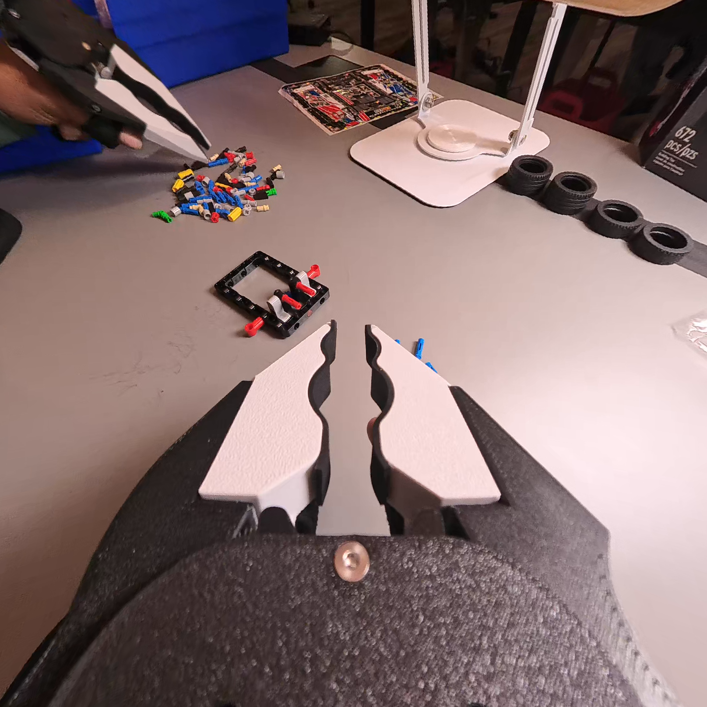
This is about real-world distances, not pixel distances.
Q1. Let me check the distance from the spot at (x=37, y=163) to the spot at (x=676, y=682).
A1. 704 mm.

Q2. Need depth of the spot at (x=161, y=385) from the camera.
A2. 221 mm.

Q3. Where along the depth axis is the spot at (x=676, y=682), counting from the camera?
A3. 141 mm.

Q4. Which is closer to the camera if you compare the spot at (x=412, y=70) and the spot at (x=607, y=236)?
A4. The spot at (x=607, y=236).

